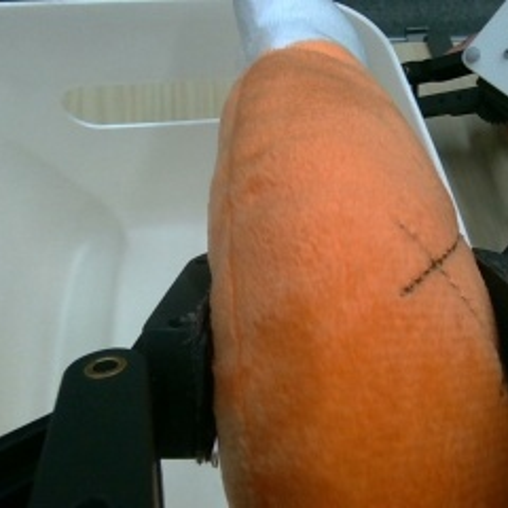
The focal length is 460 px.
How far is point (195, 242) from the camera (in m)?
0.281
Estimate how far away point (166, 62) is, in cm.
18.8
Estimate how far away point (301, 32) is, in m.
0.120
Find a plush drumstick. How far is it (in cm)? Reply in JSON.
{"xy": [367, 420], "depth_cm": 6.4}
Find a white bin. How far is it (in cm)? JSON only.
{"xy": [37, 206], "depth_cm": 23.4}
